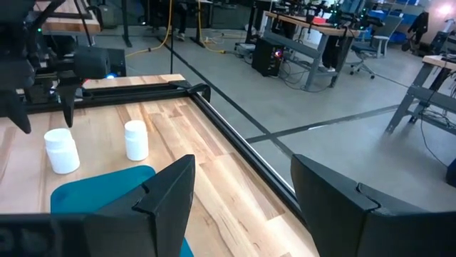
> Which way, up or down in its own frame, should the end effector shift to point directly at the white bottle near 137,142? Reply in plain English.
In the gripper frame, pointing straight at the white bottle near 137,142 requires the gripper to move down.
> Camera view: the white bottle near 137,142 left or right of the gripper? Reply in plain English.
To line up with the white bottle near 137,142, the gripper must shift left.
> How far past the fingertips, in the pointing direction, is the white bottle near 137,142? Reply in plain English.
Moving straight along its axis, the tool tip reaches the level of the white bottle near 137,142 after 0.289 meters.
